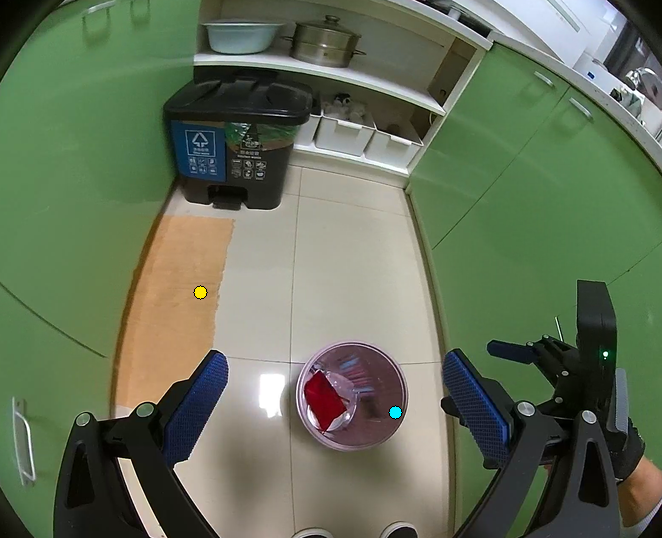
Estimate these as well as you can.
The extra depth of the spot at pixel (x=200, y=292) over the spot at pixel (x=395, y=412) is 207mm.
